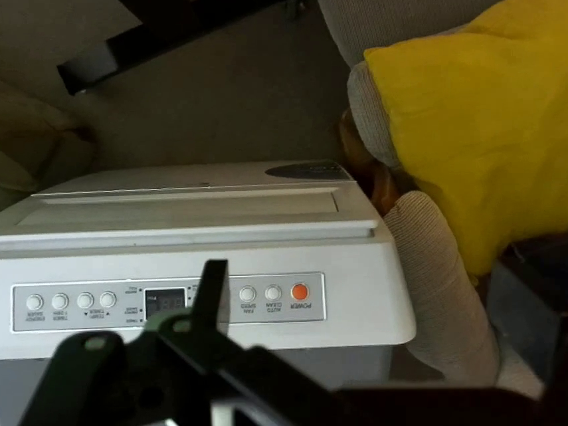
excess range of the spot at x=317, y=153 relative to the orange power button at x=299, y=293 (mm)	835
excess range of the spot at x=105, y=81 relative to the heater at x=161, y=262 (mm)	789
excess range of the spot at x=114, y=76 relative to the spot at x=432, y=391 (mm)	1176
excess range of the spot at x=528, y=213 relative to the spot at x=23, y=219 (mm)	223
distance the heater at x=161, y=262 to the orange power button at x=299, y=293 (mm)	140
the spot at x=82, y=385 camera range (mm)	92
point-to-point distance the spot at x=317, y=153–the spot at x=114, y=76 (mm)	573
